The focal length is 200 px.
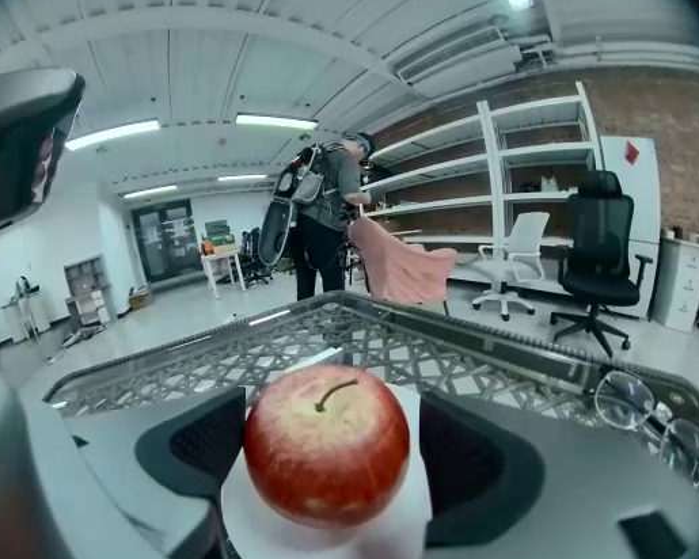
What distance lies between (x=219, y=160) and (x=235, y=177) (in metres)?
0.53

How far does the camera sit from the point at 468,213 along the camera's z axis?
2322mm

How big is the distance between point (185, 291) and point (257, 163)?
348.1cm

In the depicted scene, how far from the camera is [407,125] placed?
2.66 metres

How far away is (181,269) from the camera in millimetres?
4677

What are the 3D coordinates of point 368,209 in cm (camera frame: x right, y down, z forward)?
(30.3, -109.7, 311.8)

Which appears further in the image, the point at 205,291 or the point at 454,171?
the point at 205,291

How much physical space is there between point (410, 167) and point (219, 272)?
4741 mm

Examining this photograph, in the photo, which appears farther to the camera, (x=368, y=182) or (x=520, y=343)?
(x=368, y=182)

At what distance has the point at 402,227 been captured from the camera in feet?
10.21

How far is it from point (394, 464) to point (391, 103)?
3856 millimetres

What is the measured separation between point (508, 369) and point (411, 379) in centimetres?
10.8

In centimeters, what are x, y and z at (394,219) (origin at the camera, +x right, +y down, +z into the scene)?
(71.0, -95.4, 313.8)

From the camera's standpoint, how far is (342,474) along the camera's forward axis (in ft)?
0.23

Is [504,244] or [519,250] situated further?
[504,244]

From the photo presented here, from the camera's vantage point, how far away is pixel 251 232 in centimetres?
389.6

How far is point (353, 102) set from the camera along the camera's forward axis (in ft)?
8.24

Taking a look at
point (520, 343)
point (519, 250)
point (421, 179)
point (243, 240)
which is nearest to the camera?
point (520, 343)

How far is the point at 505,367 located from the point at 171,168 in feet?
17.22

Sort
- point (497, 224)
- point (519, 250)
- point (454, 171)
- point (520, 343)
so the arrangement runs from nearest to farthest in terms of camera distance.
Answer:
point (520, 343) → point (519, 250) → point (497, 224) → point (454, 171)

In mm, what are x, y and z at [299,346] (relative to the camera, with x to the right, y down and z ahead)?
(-71, 96, 275)

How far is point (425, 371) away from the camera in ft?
0.67

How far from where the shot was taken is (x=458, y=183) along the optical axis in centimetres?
236.1
